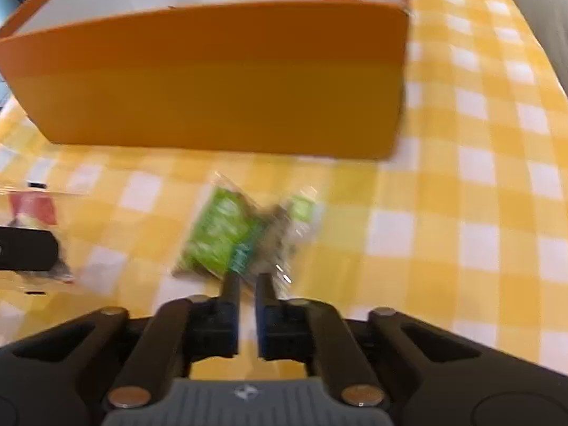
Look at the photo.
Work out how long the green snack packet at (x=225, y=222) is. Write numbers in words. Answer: five centimetres
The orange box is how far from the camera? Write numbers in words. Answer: twenty centimetres
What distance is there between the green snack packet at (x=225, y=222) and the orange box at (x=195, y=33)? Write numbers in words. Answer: ten centimetres
